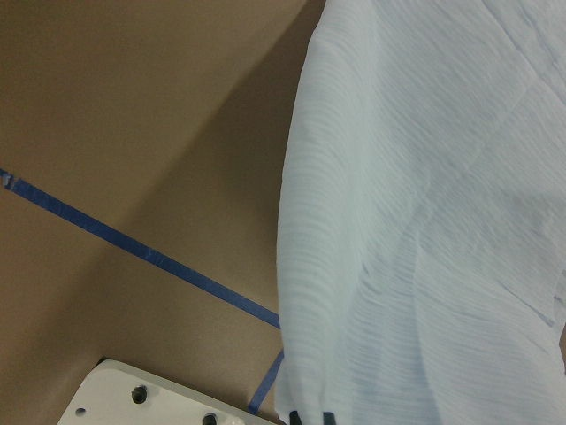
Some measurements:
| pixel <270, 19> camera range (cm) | 29.9 |
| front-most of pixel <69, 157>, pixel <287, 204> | pixel <287, 204> |
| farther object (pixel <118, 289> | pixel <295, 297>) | pixel <118, 289> |
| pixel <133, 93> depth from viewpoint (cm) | 28.4 |
